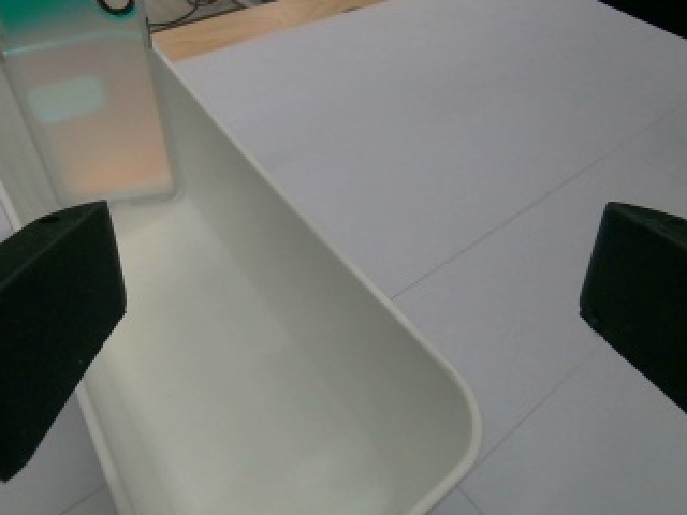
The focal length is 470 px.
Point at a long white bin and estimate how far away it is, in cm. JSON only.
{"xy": [275, 402], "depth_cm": 22.8}
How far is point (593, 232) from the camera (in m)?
0.317
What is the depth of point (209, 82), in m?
0.402
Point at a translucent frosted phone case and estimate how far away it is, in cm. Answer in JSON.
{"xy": [74, 43], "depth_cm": 23.6}
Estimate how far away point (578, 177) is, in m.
0.353
